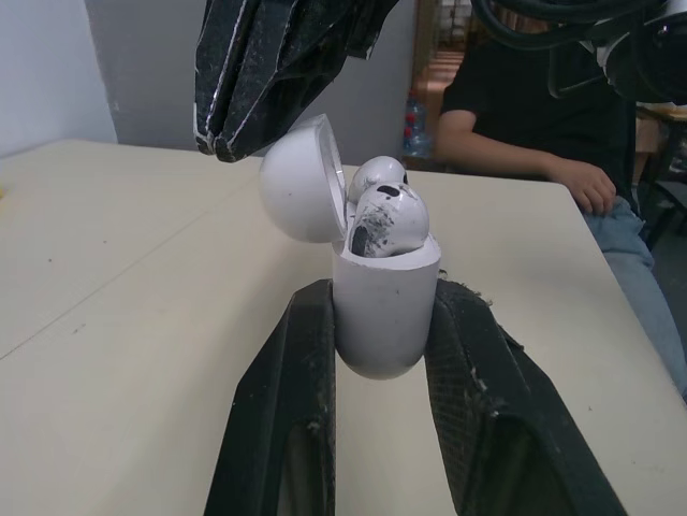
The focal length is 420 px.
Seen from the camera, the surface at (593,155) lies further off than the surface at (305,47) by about thirty inches.
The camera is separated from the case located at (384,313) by three inches.
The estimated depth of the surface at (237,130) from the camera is three inches.
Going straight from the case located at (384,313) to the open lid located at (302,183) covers one inch.
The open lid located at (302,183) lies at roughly three inches from the camera.
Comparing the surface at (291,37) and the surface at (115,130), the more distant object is the surface at (115,130).
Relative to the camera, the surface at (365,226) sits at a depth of three inches.
